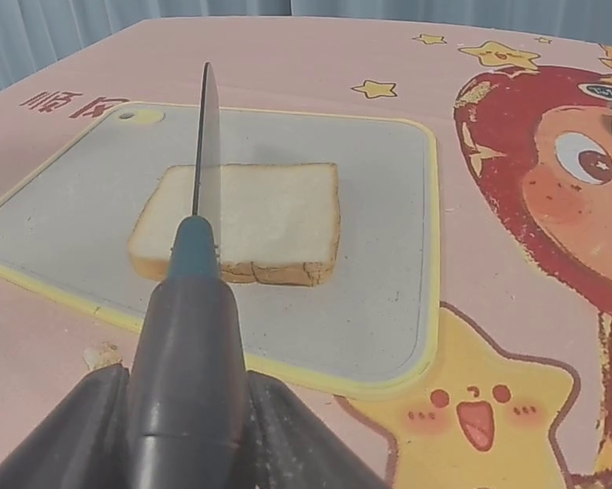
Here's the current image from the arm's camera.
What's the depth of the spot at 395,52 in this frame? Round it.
Relative to the camera, the spot at 395,52 sits at a depth of 39 centimetres.
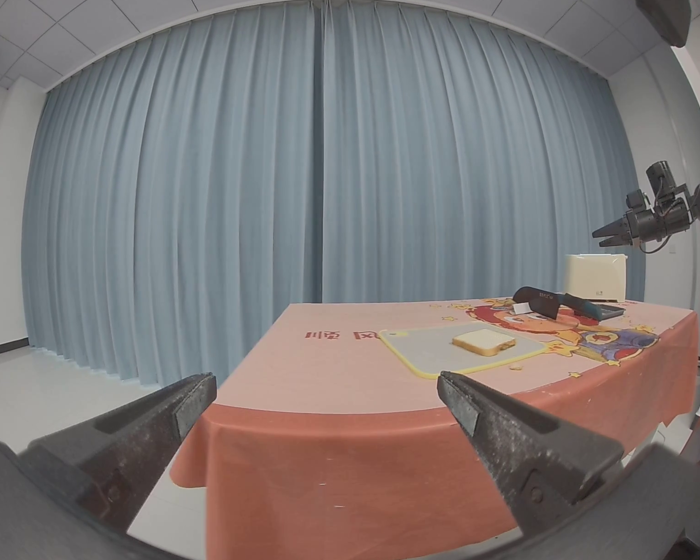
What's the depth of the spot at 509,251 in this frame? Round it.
Relative to the camera, the spot at 509,251 sits at a depth of 135 centimetres.
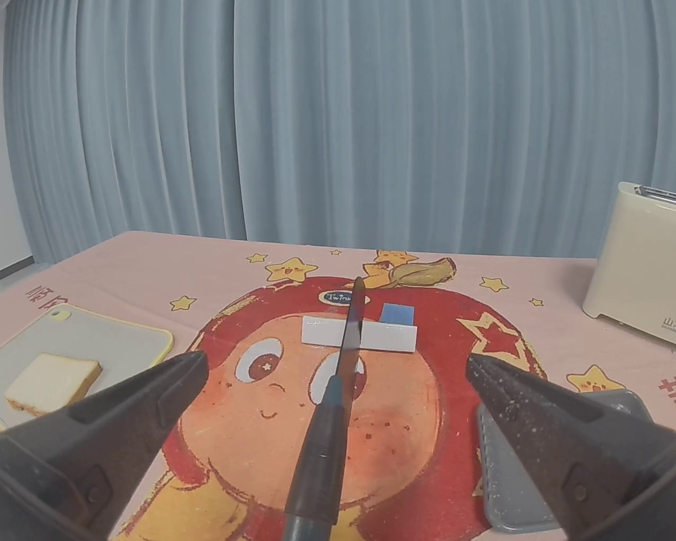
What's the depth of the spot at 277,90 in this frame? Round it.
Relative to the camera, the spot at 277,90 sits at a depth of 83 centimetres.
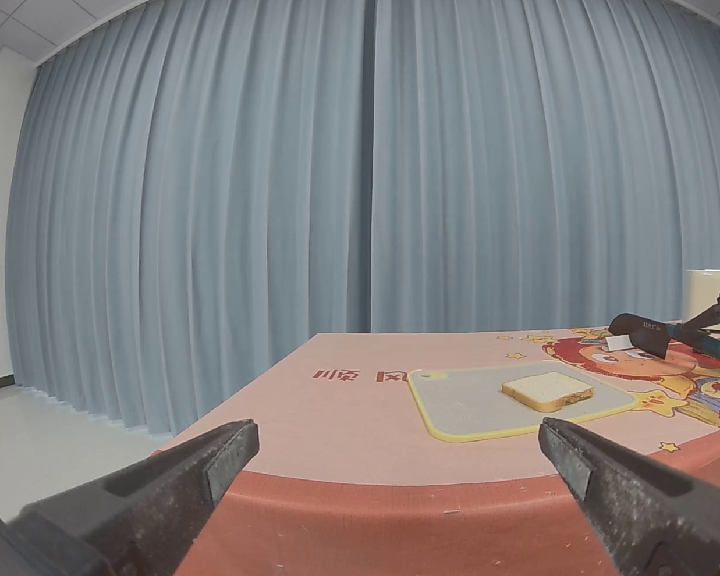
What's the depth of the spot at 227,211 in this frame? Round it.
Relative to the camera, the spot at 227,211 sits at a depth of 132 centimetres.
